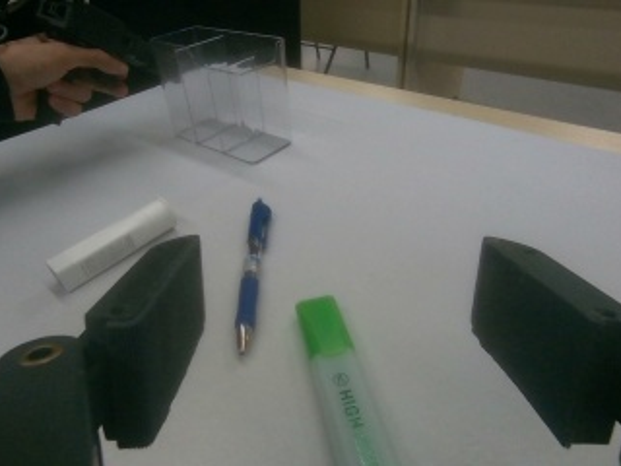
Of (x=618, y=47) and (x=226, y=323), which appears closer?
(x=226, y=323)

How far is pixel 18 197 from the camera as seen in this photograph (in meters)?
0.373

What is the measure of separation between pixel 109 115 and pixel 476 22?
1.465 metres

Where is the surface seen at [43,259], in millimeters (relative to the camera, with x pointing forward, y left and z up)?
(303, 197, -19)

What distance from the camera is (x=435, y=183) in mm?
358

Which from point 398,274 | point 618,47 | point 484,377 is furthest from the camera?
point 618,47

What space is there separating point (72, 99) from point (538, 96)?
2405 millimetres

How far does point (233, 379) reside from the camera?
0.219 m

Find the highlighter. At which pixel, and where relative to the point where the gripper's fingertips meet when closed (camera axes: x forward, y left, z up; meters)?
[340, 379], offset (0.087, -0.008, -0.061)

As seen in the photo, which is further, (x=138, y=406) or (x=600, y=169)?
(x=600, y=169)

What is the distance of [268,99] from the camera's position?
0.400 m

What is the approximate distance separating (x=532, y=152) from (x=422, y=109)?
0.136m

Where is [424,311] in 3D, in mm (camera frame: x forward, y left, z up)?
(249, -67, -46)

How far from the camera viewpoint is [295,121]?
0.475 m

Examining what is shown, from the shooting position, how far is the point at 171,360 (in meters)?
0.079

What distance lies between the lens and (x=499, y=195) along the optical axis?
340 millimetres

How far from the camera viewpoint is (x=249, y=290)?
9.98 inches

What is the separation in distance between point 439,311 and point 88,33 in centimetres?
36.3
